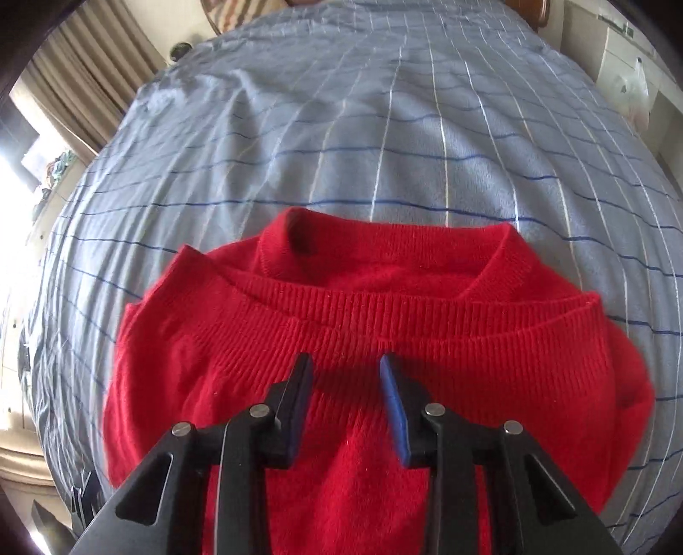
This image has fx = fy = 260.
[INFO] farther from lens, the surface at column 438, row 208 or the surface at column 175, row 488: surface at column 438, row 208
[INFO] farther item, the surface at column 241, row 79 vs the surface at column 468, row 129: surface at column 241, row 79
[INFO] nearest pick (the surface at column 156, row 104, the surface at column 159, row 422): surface at column 159, row 422
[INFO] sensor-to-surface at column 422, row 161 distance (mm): 165
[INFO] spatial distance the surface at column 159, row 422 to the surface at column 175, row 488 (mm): 131
